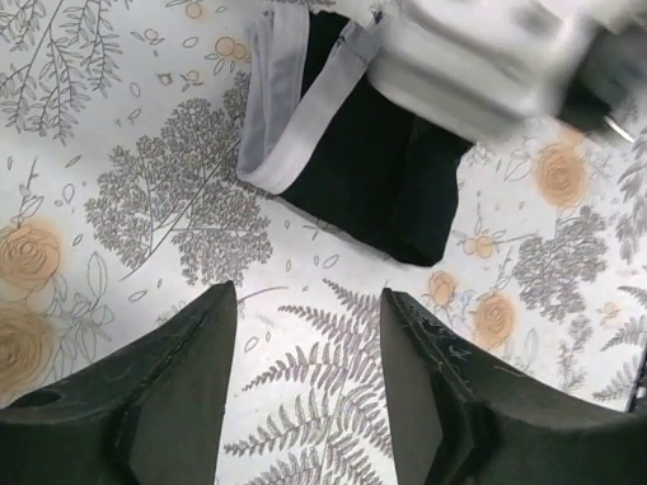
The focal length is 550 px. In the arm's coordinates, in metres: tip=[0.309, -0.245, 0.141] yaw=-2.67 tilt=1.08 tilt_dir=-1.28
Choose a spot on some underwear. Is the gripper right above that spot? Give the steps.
Underwear: pixel (366, 159)
Spot straight below the gripper: (229, 315)
Offset right in the picture ≈ 0.065 m
Offset up in the picture ≈ 0.079 m
Picture right, in the arm's axes = (cos(yaw), sin(yaw)) = (cos(-2.67), sin(-2.67)) = (-0.891, -0.454)
Picture up, in the arm's axes = (-sin(yaw), cos(yaw)) = (0.454, -0.891)
Move = offset right * picture right + offset up * picture up = 0.065 * (-0.891, -0.454) + 0.079 * (0.454, -0.891) = (-0.022, -0.100) m
Target = tip + move = (0.309, -0.245) + (-0.022, -0.100) = (0.287, -0.345) m
Length of the move = sqrt((-0.022)^2 + (-0.100)^2) = 0.102 m
Lined up (within 0.02 m)? 0.102 >= 0.02, so no
